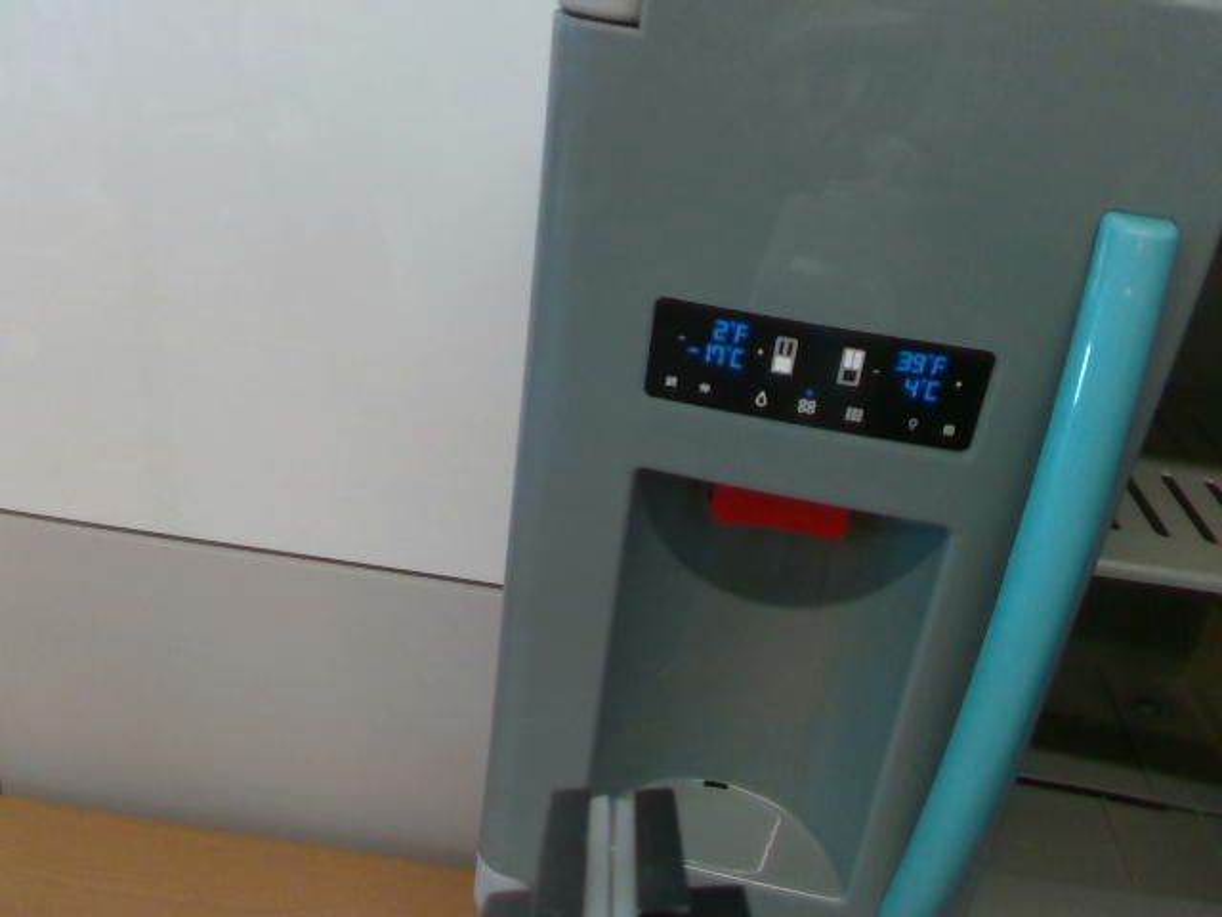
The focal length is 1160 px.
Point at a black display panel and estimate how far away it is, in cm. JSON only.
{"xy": [821, 371], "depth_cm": 28.9}
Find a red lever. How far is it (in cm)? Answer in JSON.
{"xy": [776, 511], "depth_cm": 32.4}
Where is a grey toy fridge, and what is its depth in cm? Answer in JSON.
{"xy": [839, 211], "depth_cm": 27.1}
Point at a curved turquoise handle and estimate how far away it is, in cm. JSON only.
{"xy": [1060, 574], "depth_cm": 28.8}
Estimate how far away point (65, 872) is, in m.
0.678
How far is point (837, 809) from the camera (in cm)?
37.1
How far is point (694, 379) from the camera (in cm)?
29.3
